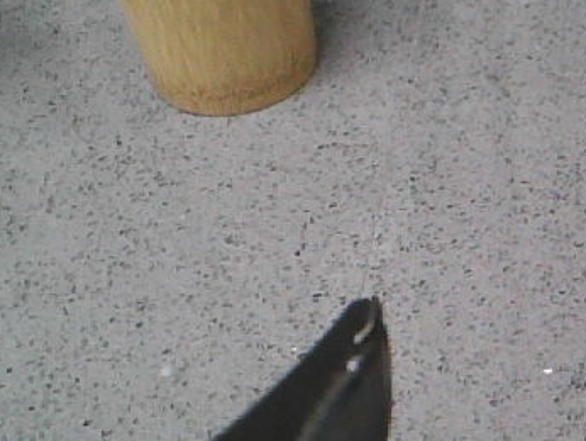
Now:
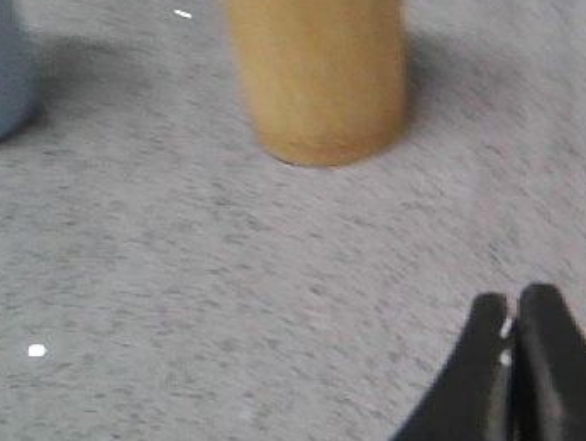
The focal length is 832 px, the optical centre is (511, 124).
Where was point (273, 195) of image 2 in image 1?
[181, 148]
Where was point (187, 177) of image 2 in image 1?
[88, 137]
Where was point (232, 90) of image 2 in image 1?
[131, 45]
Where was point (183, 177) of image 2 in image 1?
[84, 138]
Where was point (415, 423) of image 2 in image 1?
on the gripper
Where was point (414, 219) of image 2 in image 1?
[329, 159]
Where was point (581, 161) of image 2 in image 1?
[499, 85]
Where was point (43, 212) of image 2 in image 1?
out of view
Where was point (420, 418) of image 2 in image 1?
on the gripper
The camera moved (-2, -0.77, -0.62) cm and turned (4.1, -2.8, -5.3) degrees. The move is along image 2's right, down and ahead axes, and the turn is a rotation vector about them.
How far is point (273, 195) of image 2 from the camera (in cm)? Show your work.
Match in image 1: (181, 148)
Lens distortion: small
Corrected for the turn = (181, 148) rotated by (-4.1, 2.8, 5.3) degrees = (223, 178)
Disparity in x = 223 − 273 = -50 px
Pixels from centre = 223 − 511 = -288 px
Depth = (focal length × move right − pixels from centre × move ahead) / disparity = (832 × (-2) − (-288) × (-0.62)) / (-50) = (-1664 − 178.56) / (-50) = -1842.56 / (-50) = 36.9 cm
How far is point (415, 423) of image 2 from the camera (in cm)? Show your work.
Match in image 1: it moves with the camera, so can't triangulate
Depth by eye ≈ 8.0 cm
